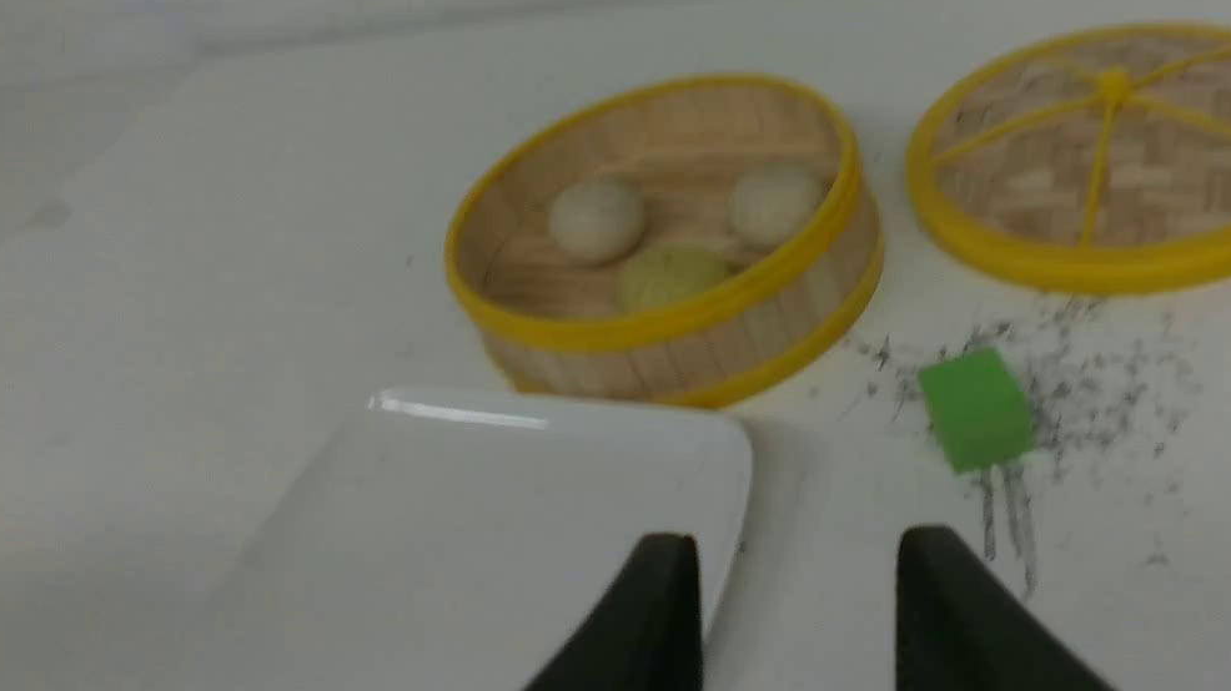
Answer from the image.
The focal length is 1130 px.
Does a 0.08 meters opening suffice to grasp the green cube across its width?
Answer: yep
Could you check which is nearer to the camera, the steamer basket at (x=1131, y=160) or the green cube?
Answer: green cube
